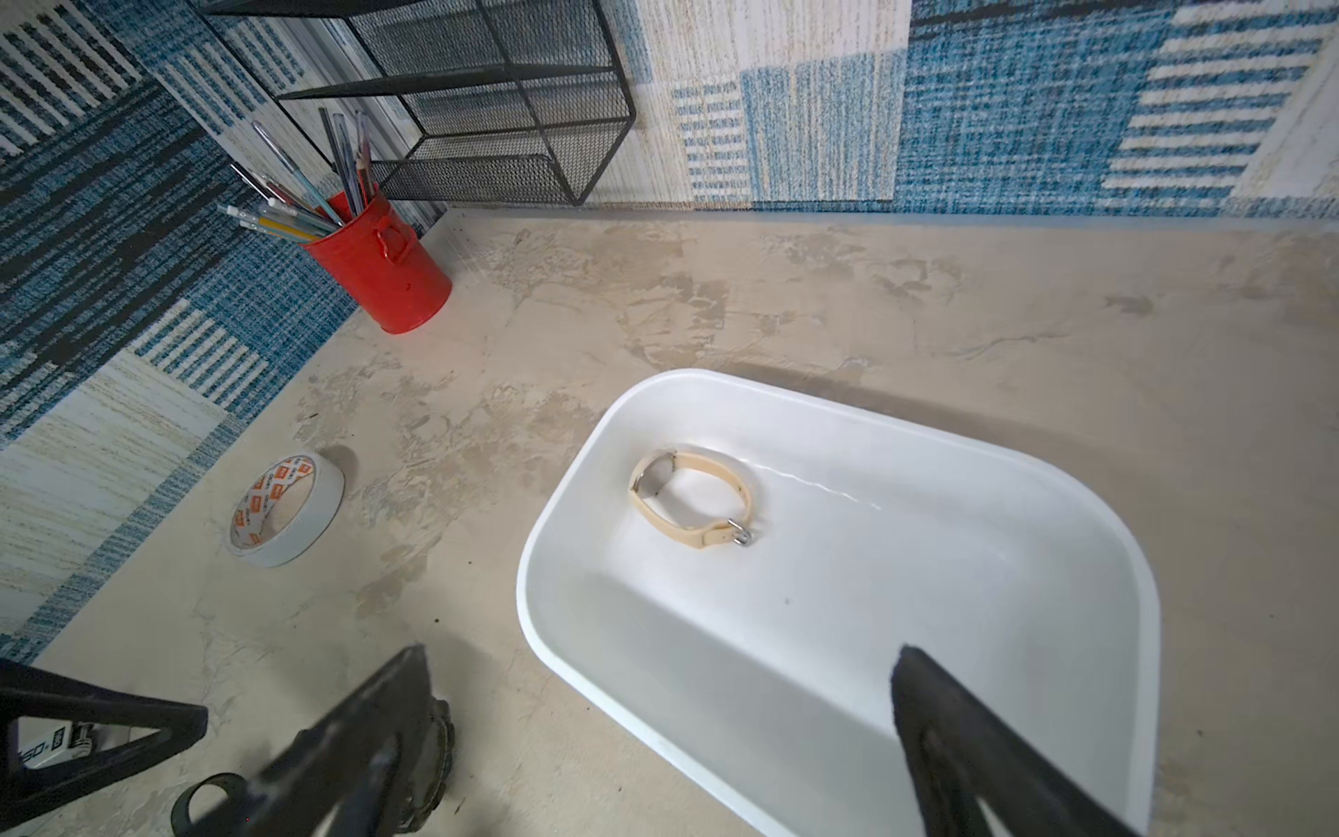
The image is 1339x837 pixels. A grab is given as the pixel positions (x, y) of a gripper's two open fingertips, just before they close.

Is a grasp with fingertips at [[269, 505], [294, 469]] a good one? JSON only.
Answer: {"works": false, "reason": "finger_hits_object"}

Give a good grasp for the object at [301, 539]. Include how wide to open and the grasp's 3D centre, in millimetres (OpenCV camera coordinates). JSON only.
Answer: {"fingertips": [[230, 559], [275, 526]], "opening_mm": 42, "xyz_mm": [-351, 103, 403]}

